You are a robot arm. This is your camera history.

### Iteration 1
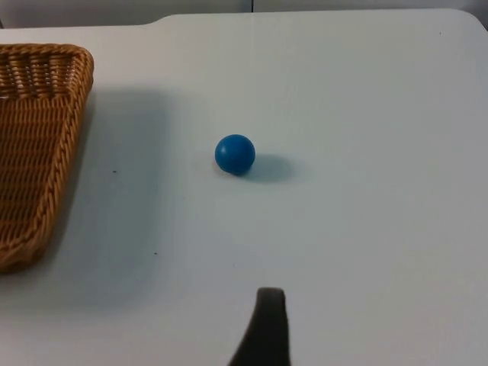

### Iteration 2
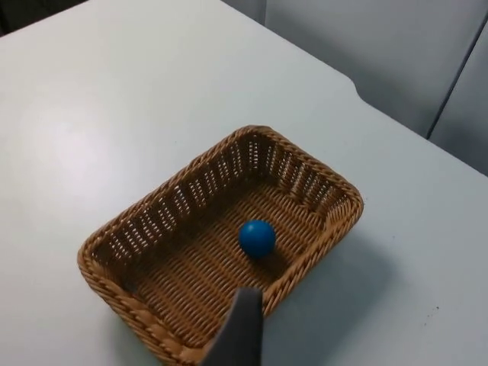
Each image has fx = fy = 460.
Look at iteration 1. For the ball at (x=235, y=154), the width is 2 inches.
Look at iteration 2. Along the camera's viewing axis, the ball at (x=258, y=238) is 21 inches out.
